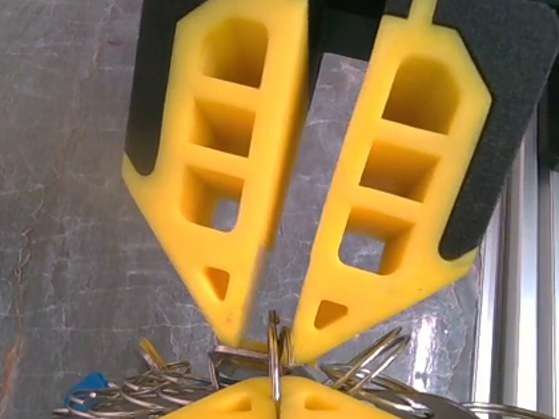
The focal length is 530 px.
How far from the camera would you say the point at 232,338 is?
93 mm

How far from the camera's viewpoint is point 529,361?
248 millimetres

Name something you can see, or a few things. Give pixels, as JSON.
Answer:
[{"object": "keyring", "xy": [276, 351]}, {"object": "blue key tag", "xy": [89, 387]}]

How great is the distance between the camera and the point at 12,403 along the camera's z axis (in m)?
0.200

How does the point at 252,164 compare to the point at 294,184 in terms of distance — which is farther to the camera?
the point at 294,184

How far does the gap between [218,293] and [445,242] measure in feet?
0.129

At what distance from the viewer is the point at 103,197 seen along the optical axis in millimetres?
252

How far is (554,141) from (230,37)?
0.282 meters

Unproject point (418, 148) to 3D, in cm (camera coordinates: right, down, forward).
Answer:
(2.2, -1.0, 8.2)

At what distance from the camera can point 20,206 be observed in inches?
9.51

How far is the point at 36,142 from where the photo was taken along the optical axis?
0.854 feet

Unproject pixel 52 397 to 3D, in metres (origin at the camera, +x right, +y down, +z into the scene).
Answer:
(-0.089, 0.074, 0.204)

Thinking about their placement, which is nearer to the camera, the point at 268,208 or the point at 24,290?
the point at 268,208

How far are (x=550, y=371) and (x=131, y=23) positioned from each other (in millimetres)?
295

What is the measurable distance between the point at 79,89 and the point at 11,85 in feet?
0.114

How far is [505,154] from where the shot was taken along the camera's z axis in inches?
3.16

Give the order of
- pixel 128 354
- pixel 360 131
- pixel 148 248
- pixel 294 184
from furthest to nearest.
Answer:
pixel 294 184 > pixel 148 248 > pixel 128 354 > pixel 360 131

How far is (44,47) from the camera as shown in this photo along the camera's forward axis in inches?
11.52
